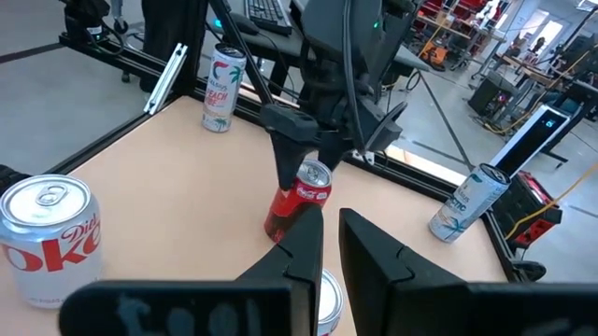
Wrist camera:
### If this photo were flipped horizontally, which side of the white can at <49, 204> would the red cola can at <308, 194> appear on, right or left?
left

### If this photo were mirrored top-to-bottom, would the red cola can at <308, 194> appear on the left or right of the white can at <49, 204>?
right

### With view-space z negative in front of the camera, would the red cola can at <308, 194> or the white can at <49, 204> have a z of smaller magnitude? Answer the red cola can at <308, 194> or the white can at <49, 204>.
the white can

